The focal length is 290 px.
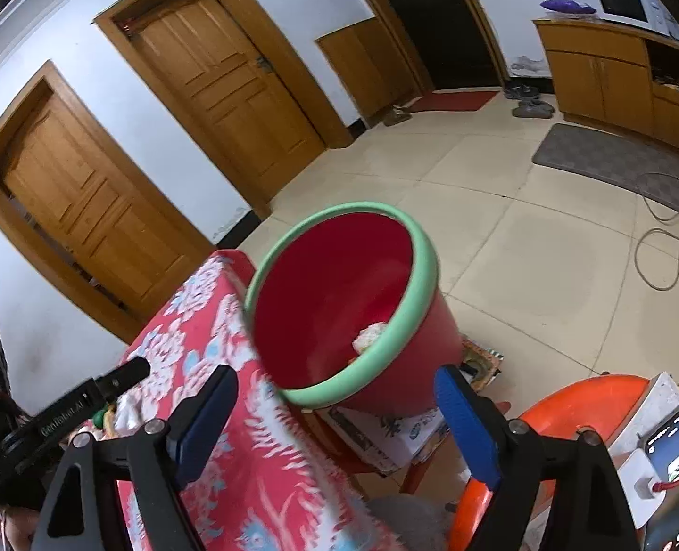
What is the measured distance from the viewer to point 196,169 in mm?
1601

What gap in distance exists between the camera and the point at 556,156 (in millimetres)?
940

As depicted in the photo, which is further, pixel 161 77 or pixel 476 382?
pixel 161 77

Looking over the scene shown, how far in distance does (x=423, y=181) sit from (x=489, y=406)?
4.513 ft

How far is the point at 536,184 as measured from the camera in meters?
0.914

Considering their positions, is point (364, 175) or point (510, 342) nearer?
point (510, 342)

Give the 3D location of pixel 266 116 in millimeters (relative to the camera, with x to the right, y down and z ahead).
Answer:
(-558, -1249, 1961)

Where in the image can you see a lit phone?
(676, 503)

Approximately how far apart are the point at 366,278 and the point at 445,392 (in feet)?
1.136

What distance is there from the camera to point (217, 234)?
1834mm

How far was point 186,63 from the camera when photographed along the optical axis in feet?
4.690

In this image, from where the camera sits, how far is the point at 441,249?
97.0 cm

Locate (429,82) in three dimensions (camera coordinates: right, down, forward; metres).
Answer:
(0.851, -1.835, 2.191)

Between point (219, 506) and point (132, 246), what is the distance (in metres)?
2.128

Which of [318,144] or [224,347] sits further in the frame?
[318,144]

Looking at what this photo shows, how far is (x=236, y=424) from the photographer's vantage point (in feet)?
0.700

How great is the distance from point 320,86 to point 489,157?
4.540ft

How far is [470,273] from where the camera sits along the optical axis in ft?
2.769
